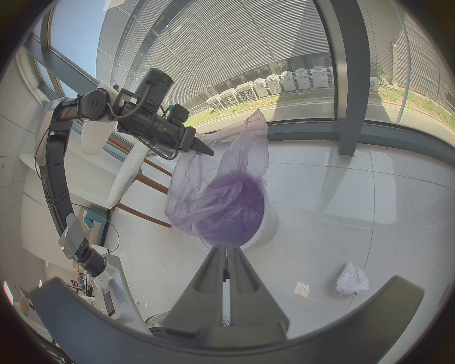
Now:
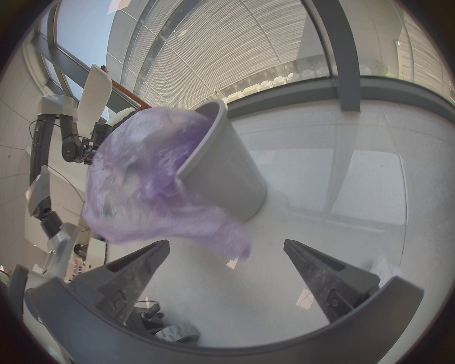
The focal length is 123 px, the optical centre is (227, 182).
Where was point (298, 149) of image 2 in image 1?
[304, 186]
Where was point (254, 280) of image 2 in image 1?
[276, 275]
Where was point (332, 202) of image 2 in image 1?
[323, 227]
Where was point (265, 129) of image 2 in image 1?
[277, 163]
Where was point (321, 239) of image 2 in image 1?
[316, 249]
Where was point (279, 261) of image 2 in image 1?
[291, 262]
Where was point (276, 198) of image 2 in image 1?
[288, 222]
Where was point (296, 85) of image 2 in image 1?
[305, 124]
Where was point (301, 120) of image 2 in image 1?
[307, 158]
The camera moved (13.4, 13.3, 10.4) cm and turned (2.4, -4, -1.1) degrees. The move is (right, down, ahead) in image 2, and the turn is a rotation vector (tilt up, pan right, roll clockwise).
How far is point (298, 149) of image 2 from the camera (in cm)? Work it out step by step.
In image 1: (304, 186)
Lens distortion: too large to triangulate
Depth by eye ~ 31.4 cm
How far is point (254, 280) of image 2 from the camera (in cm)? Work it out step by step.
In image 1: (276, 275)
Lens distortion: too large to triangulate
Depth by eye ~ 22.6 cm
